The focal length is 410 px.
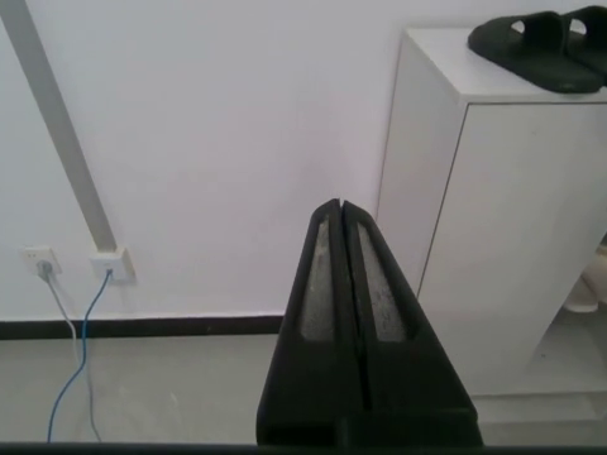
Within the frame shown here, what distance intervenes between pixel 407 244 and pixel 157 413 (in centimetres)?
64.6

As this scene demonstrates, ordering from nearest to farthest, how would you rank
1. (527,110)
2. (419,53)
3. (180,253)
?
(527,110), (419,53), (180,253)

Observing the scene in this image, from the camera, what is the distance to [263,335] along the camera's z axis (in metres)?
1.001

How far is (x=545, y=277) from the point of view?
22.69 inches

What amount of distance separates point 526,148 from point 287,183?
0.415 m

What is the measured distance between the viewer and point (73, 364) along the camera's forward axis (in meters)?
0.935

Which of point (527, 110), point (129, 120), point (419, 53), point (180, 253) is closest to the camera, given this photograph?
point (527, 110)

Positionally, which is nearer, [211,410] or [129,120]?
[129,120]

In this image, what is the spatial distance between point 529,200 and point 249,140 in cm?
43.5

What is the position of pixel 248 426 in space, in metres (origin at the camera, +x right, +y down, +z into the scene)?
(-0.112, 0.402, 0.829)

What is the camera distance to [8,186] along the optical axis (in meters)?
0.728

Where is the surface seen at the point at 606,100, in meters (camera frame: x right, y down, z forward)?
(0.306, -0.128, 0.414)

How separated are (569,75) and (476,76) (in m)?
0.086

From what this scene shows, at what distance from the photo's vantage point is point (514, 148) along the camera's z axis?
439 mm

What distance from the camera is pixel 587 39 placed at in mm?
492

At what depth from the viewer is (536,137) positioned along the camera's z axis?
43.3cm

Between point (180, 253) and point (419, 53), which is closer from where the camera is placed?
point (419, 53)

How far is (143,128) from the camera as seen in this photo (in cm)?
67.8

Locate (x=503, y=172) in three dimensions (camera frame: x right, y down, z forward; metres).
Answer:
(0.221, -0.061, 0.456)

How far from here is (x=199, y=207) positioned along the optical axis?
0.776 meters

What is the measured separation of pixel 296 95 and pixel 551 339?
2.371ft

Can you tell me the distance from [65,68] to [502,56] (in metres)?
0.600

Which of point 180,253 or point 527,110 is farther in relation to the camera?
point 180,253
